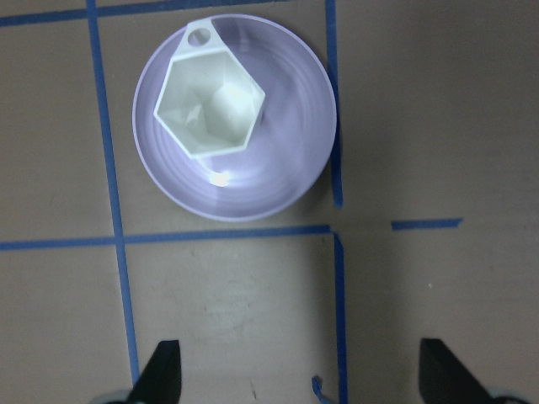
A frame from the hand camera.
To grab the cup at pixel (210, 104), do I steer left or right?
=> Looks like left.
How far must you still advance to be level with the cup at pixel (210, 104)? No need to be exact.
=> The cup at pixel (210, 104): 0.26 m.
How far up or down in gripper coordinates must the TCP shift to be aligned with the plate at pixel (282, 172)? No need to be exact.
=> It's 0.06 m up in the gripper's frame.
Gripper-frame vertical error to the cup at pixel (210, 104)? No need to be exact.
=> Move the gripper 0.13 m up.
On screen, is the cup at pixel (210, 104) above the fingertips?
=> Yes.
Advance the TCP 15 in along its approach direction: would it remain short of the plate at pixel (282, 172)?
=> No.
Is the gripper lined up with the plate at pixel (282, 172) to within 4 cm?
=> No.
